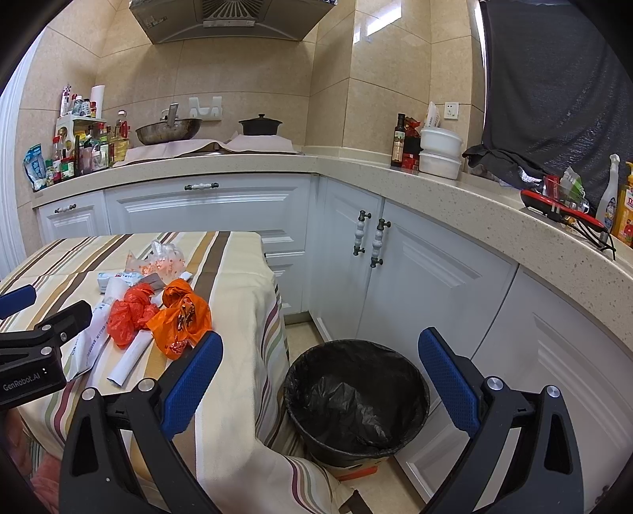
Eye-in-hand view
Along the camera's viewing axis, the stone counter at <435, 186> is 34.4 cm out.
The depth at the surface at <347, 102> is 80.8 cm.
The straight-line distance between the black-lined trash bin at <356, 395> and the stone counter at <435, 186> is 45.0 cm.
The black-lined trash bin at <356, 395> appears at a camera distance of 48.0 cm.
The depth of the surface at <298, 342> minus the depth of the surface at <197, 377> comes out to 98.4 cm.
Depth comparison of the surface at <349, 218> and the surface at <362, 439>: the farther is the surface at <349, 218>.
